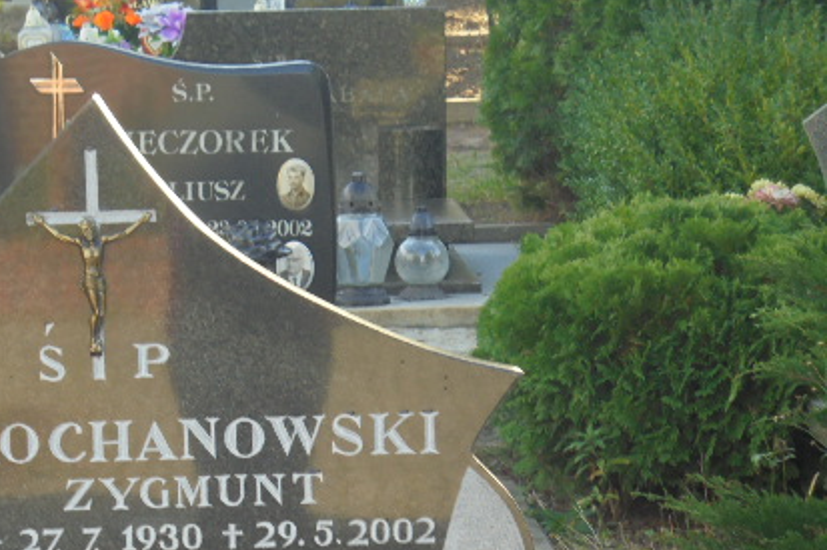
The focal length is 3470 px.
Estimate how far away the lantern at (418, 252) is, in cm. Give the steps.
Edges: (422, 207), (422, 288)
True span: about 19.9 cm
Apparent span = 288 - 207 = 81 px
Depth = focal length * true span / apparent span = 3470 * 19.9 / 81 = 852.5 cm
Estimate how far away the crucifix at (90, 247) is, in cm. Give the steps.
Edges: (88, 148), (99, 358)
True span: about 24.6 cm
Apparent span = sqrt((99 - 88)^2 + (358 - 148)^2) = 210 px
Depth = focal length * true span / apparent span = 3470 * 24.6 / 210 = 406.5 cm
